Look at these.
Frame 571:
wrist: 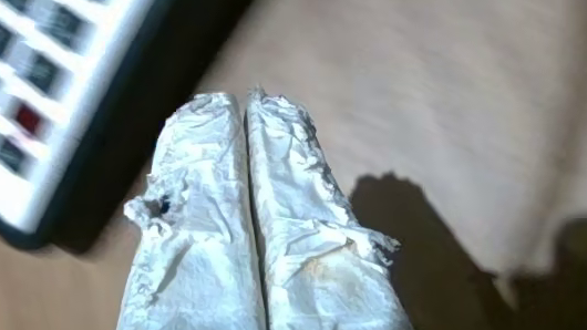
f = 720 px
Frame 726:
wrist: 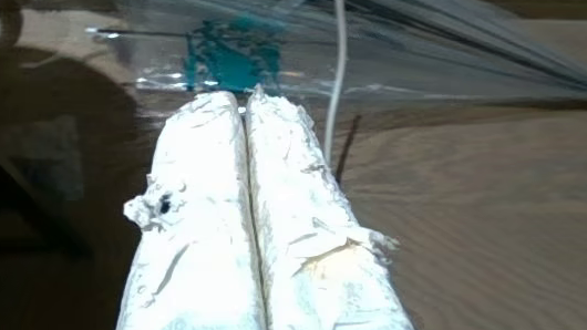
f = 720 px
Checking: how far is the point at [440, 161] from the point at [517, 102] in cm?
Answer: 11
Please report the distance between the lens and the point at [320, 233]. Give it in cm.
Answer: 9
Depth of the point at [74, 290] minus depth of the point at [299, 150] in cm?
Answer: 66
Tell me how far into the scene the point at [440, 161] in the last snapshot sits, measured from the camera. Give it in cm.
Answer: 82
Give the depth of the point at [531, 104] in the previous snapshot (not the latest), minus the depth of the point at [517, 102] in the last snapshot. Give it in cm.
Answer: -65
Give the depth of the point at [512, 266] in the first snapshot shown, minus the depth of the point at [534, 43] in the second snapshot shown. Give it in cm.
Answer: -60
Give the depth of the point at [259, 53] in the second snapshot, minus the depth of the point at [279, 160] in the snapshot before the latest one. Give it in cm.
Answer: 64
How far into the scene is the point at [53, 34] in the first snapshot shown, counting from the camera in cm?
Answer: 19
